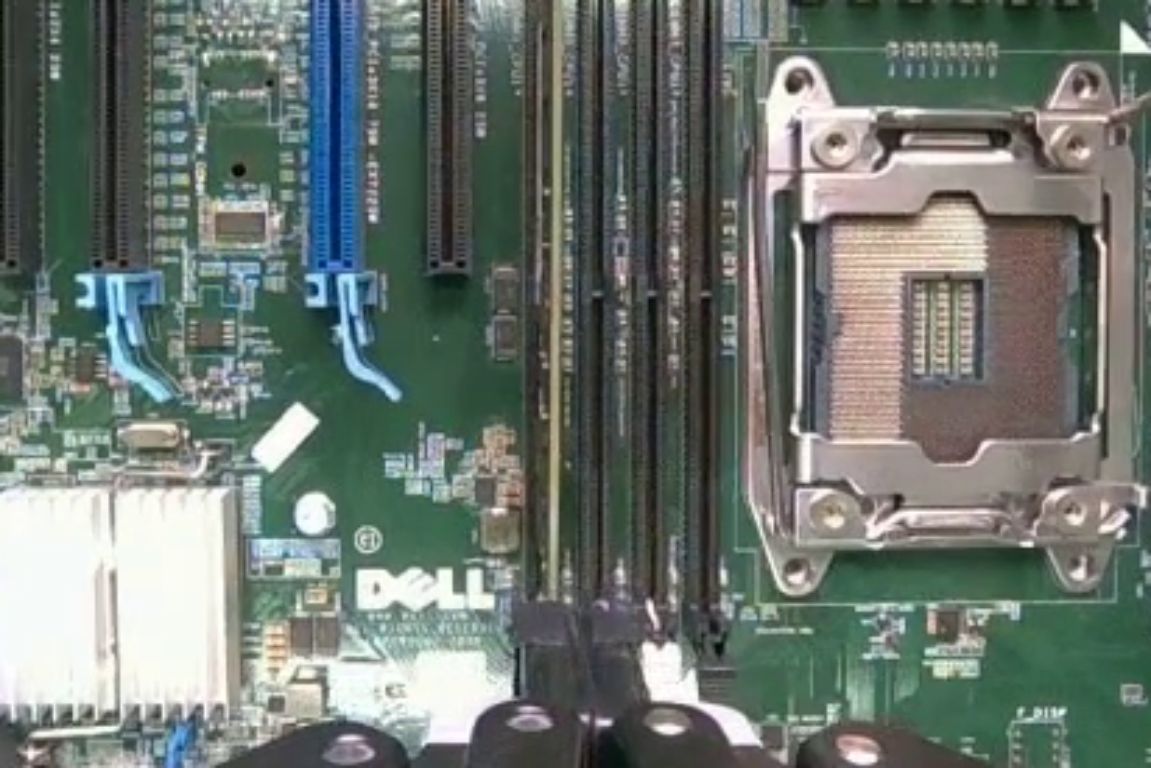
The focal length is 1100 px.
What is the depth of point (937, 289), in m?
0.209
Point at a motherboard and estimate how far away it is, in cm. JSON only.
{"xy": [548, 57], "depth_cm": 20.9}
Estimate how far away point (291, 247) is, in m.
0.209
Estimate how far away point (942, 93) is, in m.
0.212
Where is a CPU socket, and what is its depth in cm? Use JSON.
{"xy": [940, 286], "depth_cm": 20.9}
